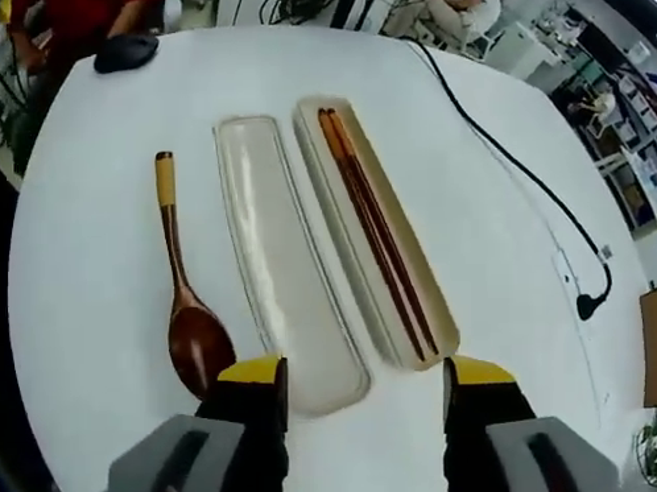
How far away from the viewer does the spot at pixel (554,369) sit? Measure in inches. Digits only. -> 8.2
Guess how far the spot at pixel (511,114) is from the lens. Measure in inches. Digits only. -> 16.4
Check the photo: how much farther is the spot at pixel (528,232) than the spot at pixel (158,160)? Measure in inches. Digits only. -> 3.6
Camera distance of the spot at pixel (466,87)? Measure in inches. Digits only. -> 15.5
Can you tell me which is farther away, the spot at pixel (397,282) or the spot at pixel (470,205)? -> spot at pixel (470,205)
